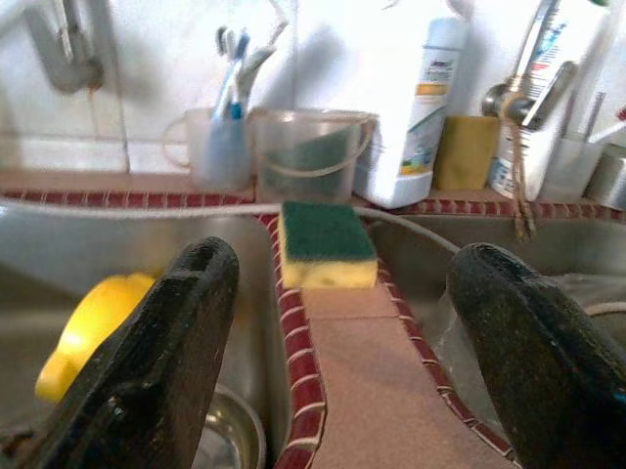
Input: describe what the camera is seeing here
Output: Two dark gripper fingers reach over a double sink with a sponge on the tiled divider, and bottles, brushes and plastic containers stand along the white tiled wall behind.
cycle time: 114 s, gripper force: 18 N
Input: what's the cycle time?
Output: 114 s
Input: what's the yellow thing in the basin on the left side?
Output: It's a rounded, glossy yellow object that looks like a cup or bowl lying in the sink.
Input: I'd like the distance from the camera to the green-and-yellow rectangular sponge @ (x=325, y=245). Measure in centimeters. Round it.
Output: 29
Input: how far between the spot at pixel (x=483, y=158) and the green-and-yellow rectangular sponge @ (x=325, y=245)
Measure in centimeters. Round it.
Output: 29
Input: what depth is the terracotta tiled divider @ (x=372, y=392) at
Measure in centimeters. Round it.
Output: 20
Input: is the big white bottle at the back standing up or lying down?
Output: standing upright
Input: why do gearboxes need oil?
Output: Oil reduces friction and wear between the gear teeth and helps carry heat away.
